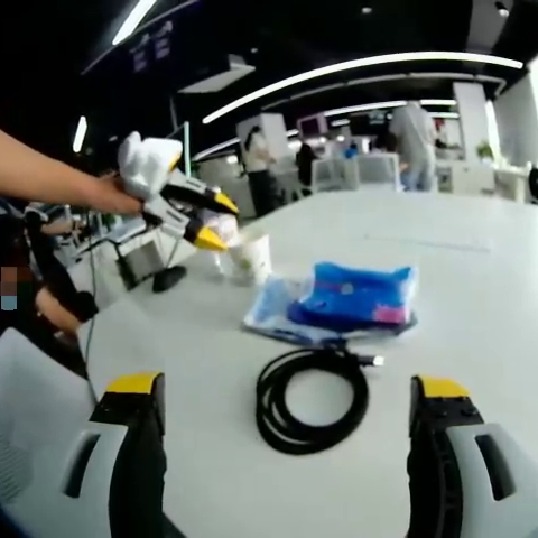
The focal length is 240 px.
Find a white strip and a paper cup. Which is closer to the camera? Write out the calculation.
White strip: pixel (231, 107), depth ~ 406.6 cm
Paper cup: pixel (248, 254), depth ~ 38.8 cm
Depths: 38.8 < 406.6
Closer to the camera: paper cup
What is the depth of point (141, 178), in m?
0.233
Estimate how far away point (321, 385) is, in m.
0.212
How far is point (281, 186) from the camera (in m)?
3.537
